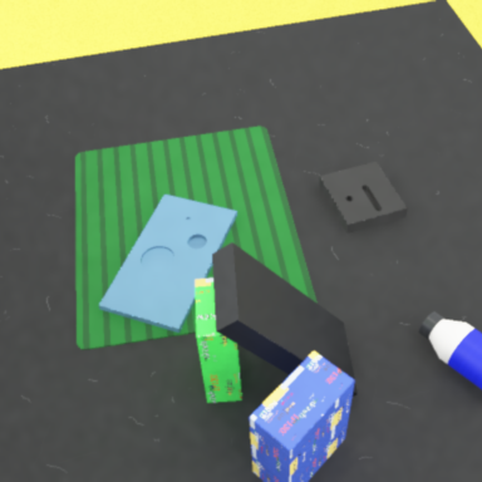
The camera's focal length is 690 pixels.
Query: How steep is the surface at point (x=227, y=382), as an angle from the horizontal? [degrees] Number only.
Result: 90
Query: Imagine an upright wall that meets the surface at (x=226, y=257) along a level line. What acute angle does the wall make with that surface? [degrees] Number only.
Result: 54
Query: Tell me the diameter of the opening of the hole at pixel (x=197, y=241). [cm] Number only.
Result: 2.5
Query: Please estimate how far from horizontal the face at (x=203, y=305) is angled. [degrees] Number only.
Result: 0
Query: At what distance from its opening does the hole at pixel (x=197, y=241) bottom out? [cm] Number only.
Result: 0.7
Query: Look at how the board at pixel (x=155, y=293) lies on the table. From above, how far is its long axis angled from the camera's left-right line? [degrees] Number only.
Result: 70
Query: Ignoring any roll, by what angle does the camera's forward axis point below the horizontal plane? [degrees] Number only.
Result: 49
